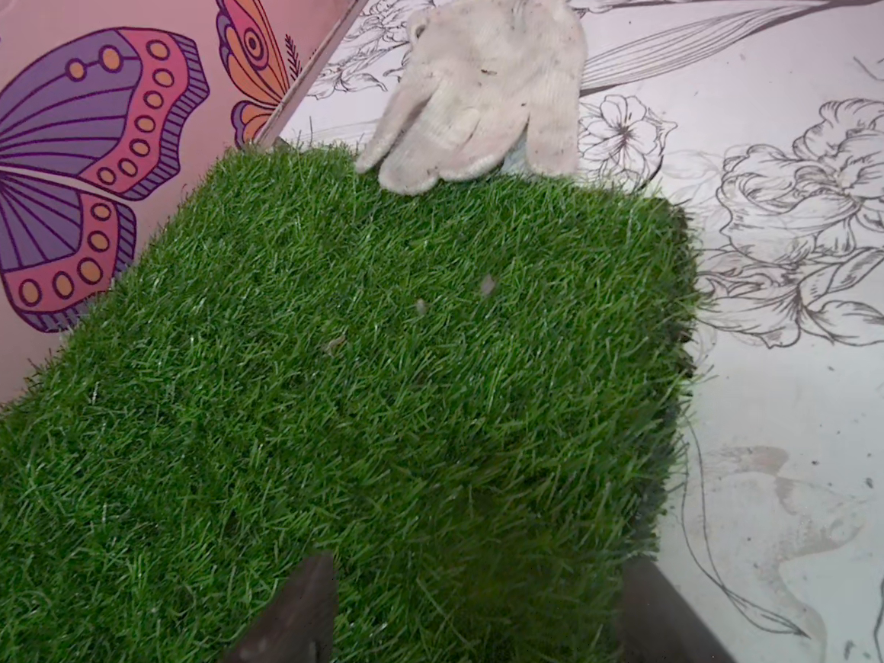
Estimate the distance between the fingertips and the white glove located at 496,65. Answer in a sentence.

From the fingertips, the distance to the white glove located at 496,65 comes to 272 mm.

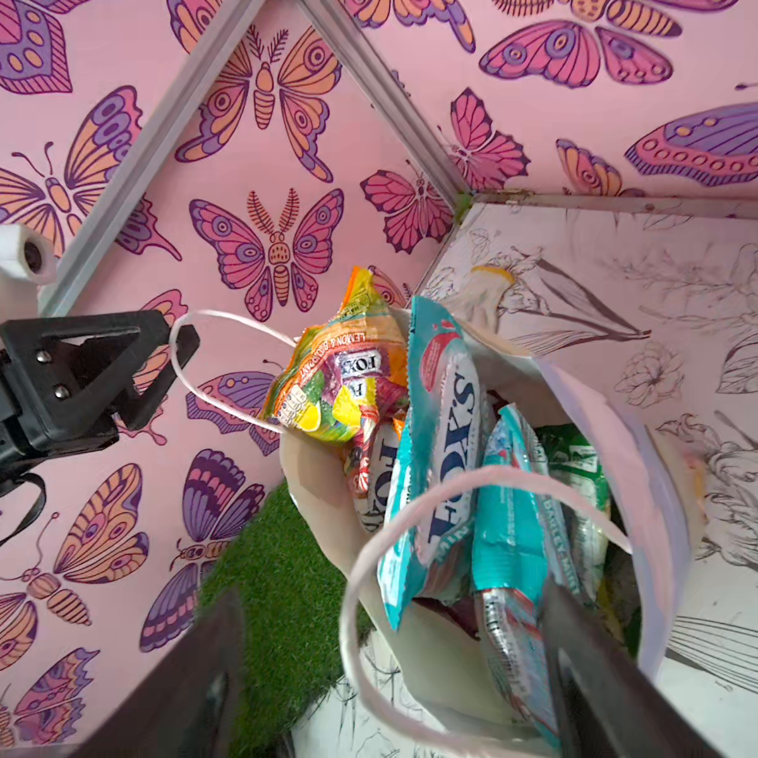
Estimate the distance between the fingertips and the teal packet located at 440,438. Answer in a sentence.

From the fingertips, the distance to the teal packet located at 440,438 comes to 107 mm.

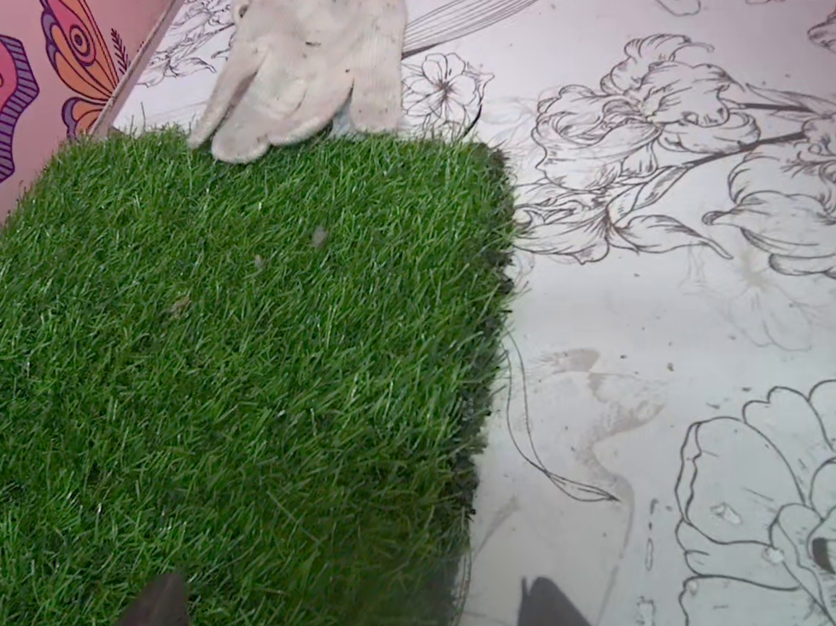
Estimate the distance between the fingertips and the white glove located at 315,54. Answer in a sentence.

From the fingertips, the distance to the white glove located at 315,54 comes to 300 mm.

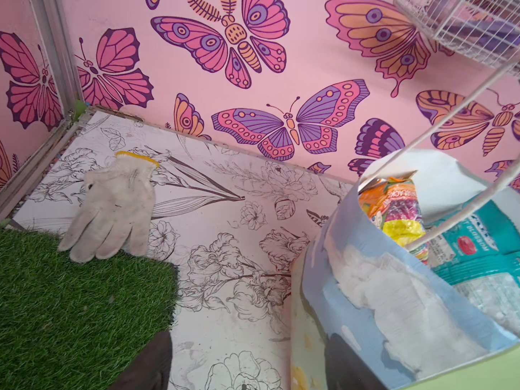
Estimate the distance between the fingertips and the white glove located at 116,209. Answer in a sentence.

From the fingertips, the distance to the white glove located at 116,209 comes to 366 mm.

